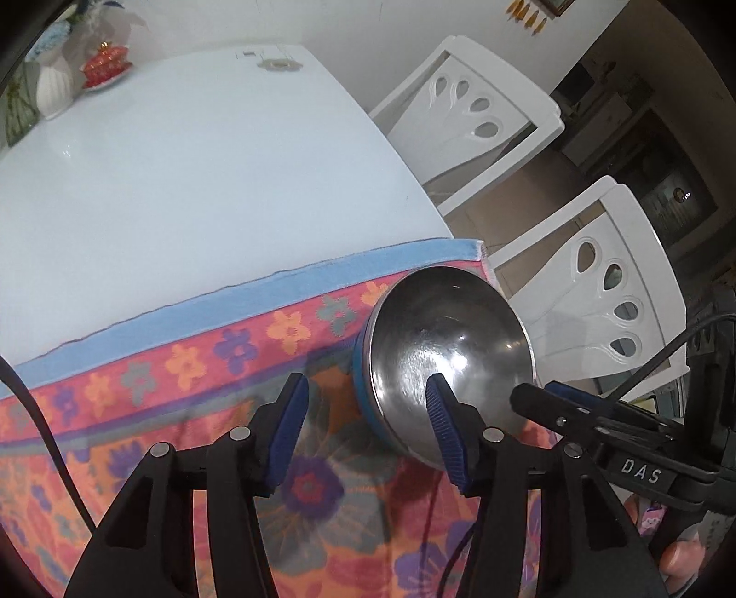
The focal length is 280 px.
How far does pixel (145, 246) lie from the point of view of this shot?
(A) 6.9 in (B) 9.9 in (C) 14.1 in
=> (A)
Between pixel (599, 348) and pixel (230, 86), what's the distance?
(A) 58.5 in (B) 29.2 in (C) 14.6 in
=> (B)
Tell me the distance from the viewpoint to pixel (599, 348).
(A) 9.1 in (B) 14.3 in
=> (B)
